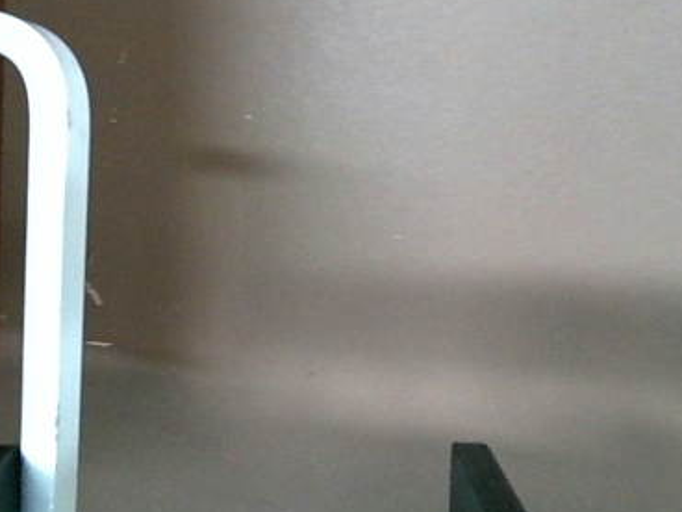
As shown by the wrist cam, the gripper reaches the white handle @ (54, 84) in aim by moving up.
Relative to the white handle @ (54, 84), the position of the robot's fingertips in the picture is lower.
